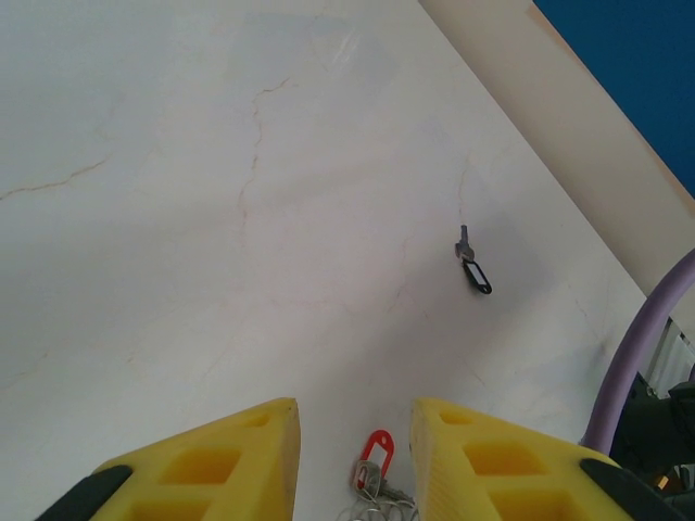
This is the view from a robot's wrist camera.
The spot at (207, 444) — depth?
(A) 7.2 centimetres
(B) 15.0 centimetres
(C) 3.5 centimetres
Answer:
(A)
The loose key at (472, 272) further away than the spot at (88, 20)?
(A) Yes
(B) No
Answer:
(A)
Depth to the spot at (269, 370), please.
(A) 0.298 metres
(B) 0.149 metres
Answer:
(A)
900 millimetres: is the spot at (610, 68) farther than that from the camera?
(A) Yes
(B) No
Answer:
(B)
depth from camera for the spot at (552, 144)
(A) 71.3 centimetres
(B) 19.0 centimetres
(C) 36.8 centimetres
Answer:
(A)
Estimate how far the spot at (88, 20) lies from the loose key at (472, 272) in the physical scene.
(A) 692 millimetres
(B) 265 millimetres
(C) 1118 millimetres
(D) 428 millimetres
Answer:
(D)
